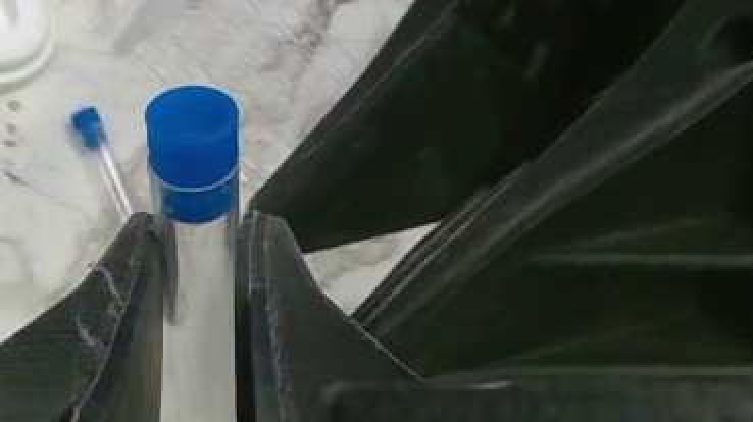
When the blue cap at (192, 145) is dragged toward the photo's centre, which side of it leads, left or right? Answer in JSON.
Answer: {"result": "right"}
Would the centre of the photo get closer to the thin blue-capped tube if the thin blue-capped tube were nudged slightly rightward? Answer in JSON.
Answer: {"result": "yes"}
